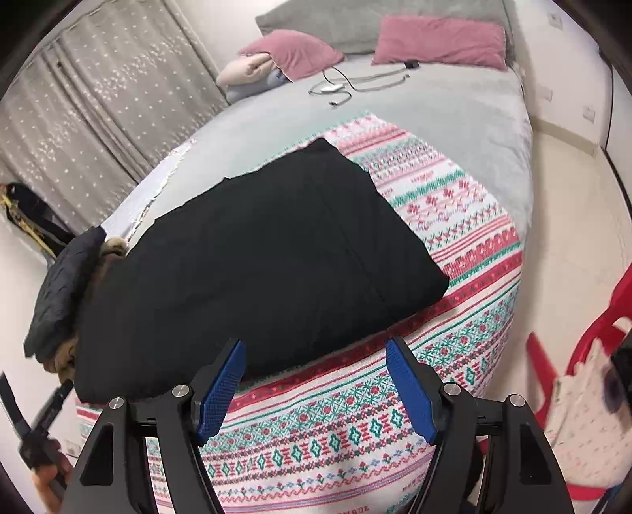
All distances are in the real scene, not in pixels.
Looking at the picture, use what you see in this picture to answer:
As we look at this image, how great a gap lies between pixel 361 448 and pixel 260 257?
18.9 cm

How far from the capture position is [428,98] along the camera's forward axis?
1.355 ft

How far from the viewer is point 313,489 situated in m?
0.127

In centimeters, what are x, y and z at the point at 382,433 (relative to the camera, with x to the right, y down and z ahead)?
(4.3, 10.6, 14.1)

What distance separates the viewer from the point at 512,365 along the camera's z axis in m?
0.145

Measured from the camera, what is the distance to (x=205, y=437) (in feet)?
0.199

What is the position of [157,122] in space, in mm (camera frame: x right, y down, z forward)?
(-1397, -1357, 1454)

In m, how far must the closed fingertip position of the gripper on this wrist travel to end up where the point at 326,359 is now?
0.070

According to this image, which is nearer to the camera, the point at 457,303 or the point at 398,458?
the point at 398,458

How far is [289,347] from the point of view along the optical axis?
18.4cm

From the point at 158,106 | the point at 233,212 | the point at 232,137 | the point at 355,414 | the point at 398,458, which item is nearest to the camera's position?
the point at 398,458

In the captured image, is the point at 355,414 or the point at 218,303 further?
the point at 218,303

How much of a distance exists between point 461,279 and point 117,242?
77.5 centimetres

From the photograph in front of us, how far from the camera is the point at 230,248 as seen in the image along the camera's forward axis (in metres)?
0.255

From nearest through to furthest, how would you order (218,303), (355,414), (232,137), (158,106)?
(355,414)
(218,303)
(232,137)
(158,106)

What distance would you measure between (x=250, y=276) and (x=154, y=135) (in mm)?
2224

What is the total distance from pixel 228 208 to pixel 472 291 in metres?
0.300

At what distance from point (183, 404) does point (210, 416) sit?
0.010 metres

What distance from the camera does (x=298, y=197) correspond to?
0.267m

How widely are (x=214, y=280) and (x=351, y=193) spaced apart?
0.168 meters

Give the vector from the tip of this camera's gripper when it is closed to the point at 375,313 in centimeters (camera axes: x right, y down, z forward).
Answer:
(4.1, -1.1, 4.8)

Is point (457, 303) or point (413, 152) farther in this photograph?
point (413, 152)

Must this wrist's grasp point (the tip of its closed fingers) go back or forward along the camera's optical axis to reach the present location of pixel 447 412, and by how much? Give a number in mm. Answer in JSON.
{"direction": "back", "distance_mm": 64}

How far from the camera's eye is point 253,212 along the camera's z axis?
0.910ft

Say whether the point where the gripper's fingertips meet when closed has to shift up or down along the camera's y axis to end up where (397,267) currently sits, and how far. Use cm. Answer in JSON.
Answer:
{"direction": "up", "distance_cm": 4.6}

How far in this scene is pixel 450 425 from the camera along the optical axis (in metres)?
0.057

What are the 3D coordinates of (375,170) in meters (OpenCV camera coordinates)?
(0.077, -0.147, 0.304)
